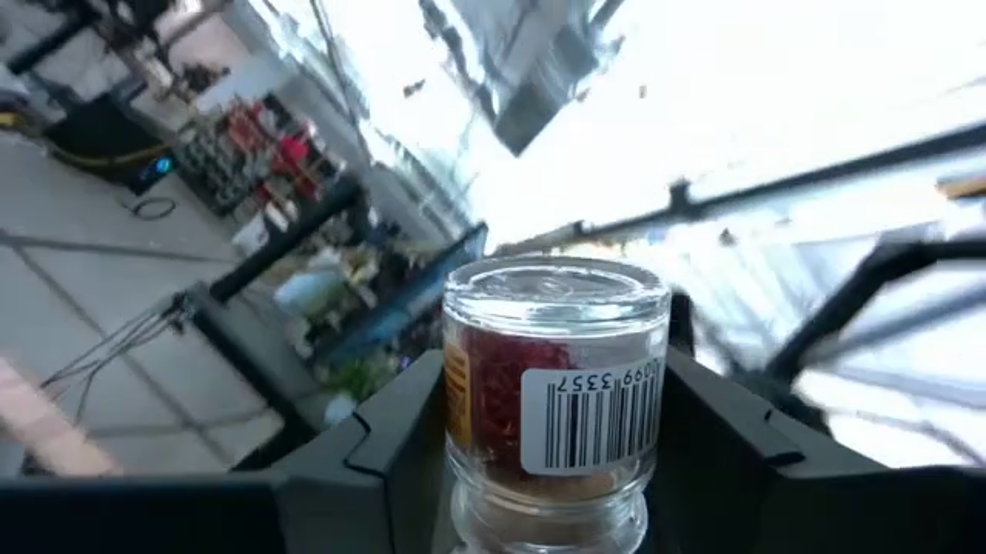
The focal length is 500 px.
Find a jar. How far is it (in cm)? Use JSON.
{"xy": [556, 320], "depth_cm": 7.7}
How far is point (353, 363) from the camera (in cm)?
108.4
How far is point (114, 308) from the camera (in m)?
2.792
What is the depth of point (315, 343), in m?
1.263
